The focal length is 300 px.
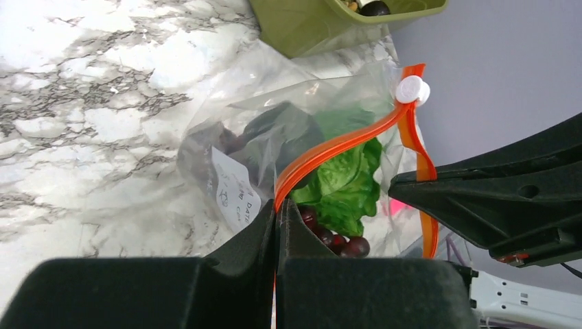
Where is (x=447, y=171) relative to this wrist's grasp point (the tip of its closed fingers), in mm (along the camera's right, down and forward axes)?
(111, -17, 51)

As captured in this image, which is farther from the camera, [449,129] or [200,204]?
[449,129]

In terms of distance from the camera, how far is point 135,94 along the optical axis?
1.201 feet

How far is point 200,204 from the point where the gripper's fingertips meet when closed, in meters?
0.271

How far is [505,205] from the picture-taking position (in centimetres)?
18.8

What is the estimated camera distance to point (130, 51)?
1.217 feet

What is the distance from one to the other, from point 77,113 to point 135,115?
58 millimetres

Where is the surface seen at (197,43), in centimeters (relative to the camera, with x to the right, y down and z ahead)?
(-13.9, -18.0, 42.7)

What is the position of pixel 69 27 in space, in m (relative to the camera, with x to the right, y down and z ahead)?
(-0.257, -0.162, 0.337)

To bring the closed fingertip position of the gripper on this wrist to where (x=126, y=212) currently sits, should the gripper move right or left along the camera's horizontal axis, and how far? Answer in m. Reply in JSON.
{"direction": "left", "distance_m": 0.185}

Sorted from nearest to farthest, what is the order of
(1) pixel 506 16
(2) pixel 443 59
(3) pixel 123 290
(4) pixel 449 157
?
(3) pixel 123 290 → (1) pixel 506 16 → (2) pixel 443 59 → (4) pixel 449 157

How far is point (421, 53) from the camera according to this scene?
0.733 metres

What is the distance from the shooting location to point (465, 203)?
0.644 ft

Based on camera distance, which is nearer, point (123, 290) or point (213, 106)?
point (123, 290)

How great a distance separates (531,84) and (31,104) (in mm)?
808

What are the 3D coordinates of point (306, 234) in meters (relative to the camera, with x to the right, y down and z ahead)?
(0.004, 0.021, 0.097)

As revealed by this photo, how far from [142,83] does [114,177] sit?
12.3cm

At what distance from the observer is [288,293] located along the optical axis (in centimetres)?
3.0

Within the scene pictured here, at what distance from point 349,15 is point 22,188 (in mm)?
407

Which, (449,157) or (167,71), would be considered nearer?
(167,71)

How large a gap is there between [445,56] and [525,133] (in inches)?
9.59

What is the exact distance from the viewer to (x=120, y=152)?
0.346m

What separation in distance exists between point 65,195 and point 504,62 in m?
0.783

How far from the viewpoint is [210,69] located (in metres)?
0.432

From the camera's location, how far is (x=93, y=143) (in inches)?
13.06

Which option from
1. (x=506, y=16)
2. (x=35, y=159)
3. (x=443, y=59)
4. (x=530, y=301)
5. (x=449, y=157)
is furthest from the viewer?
(x=449, y=157)

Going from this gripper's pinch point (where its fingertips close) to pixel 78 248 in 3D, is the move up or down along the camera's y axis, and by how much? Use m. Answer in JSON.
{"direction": "down", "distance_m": 0.066}
